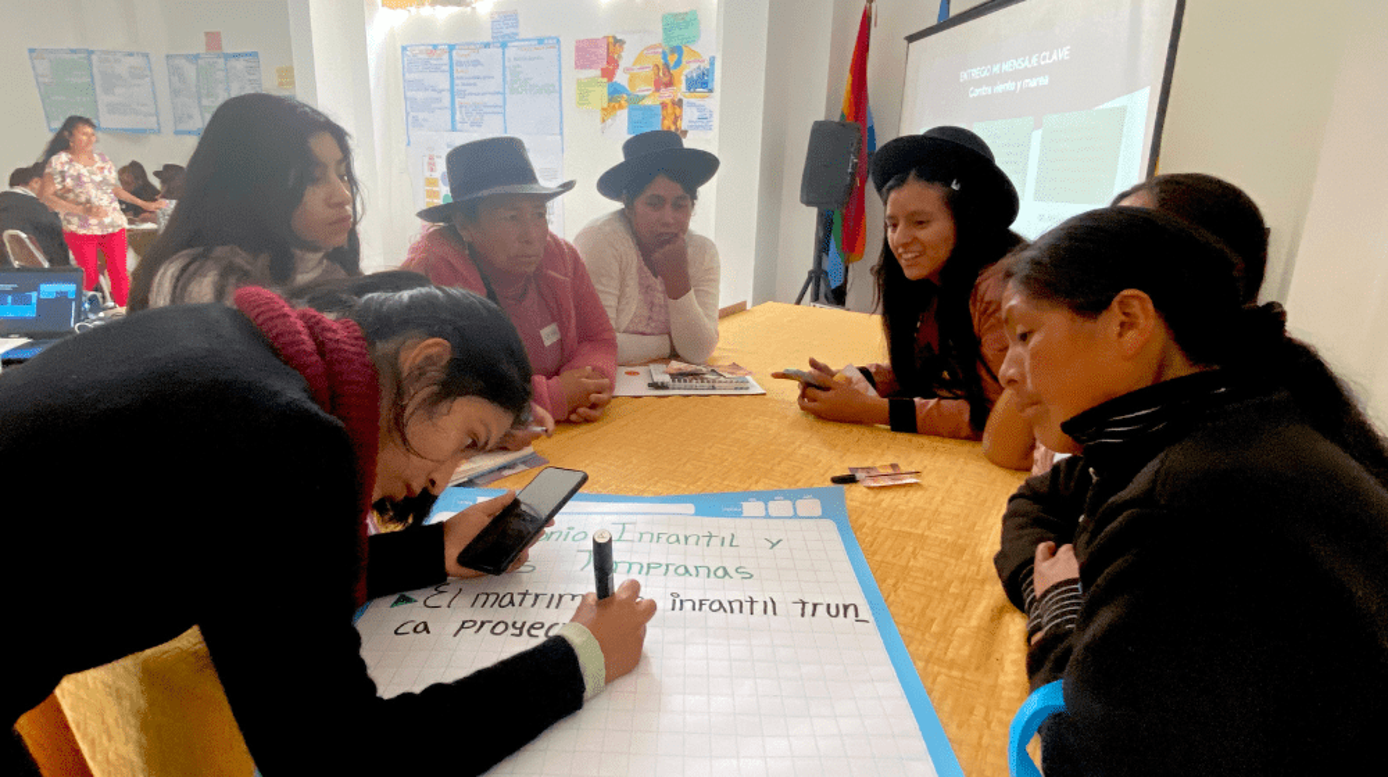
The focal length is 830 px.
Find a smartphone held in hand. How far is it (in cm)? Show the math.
Location: (521, 521)
Endpoints: (468, 568), (578, 471)
Size in the image = √((578 − 468)² + (568 − 471)²) = 147 px
Physical size ≈ 16.8 cm
Depth = focal length × physical size ÷ size in the image = 830 × 16.8 ÷ 147 = 94.9 cm
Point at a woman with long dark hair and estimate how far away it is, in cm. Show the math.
Location: (933, 290)
Endpoints: (908, 429), (961, 129)
Size in the image = √((961 − 908)² + (429 − 129)²) = 305 px
Physical size ≈ 57.6 cm
Depth = focal length × physical size ÷ size in the image = 830 × 57.6 ÷ 305 = 156.7 cm
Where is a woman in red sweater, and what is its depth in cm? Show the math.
Location: (522, 274)
Endpoints: (453, 151), (600, 415)
Size in the image = √((600 − 453)² + (415 − 151)²) = 302 px
Physical size ≈ 62.8 cm
Depth = focal length × physical size ÷ size in the image = 830 × 62.8 ÷ 302 = 172.6 cm
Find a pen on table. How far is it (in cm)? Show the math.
Location: (866, 476)
Endpoints: (829, 480), (919, 471)
Size in the image = √((919 − 829)² + (480 − 471)²) = 90 px
Physical size ≈ 12.7 cm
Depth = focal length × physical size ÷ size in the image = 830 × 12.7 ÷ 90 = 117.1 cm
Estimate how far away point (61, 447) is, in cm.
68.4
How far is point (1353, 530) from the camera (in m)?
0.690
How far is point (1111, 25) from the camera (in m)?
1.929
